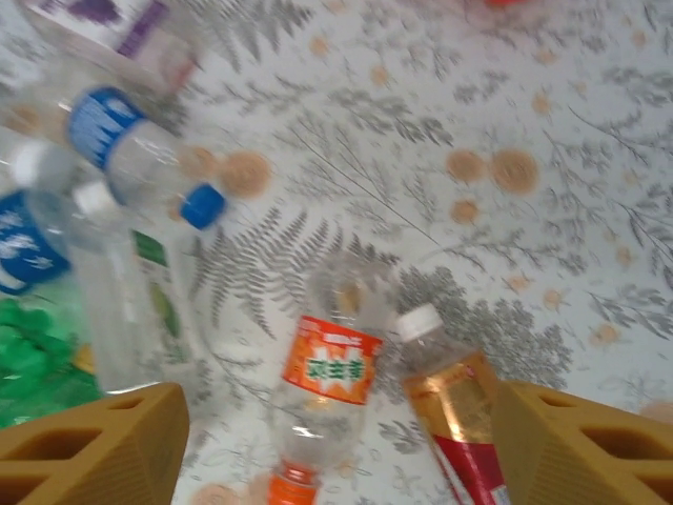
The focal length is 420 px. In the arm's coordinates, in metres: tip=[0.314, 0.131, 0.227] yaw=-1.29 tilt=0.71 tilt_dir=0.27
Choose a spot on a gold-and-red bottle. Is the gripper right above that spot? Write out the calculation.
Gold-and-red bottle: at (464, 416)
Where the gripper would land: (337, 374)
Error right in the picture ~ 0.074 m
Error up in the picture ~ -0.024 m
Picture right, in the arm's axes = (cos(yaw), sin(yaw)) = (cos(-1.29), sin(-1.29)) = (0.277, -0.961)
Picture up, in the arm's axes = (-sin(yaw), cos(yaw)) = (0.961, 0.277)
Move = error right * picture right + error up * picture up = 0.074 * (0.277, -0.961) + (-0.024) * (0.961, 0.277) = (-0.003, -0.078) m
New position = tip + move = (0.314, 0.131) + (-0.003, -0.078) = (0.311, 0.053) m
Distance to move = sqrt((-0.003)**2 + (-0.078)**2) = 0.078 m
Lined up (within 0.02 m)? 0.078 >= 0.02, so no
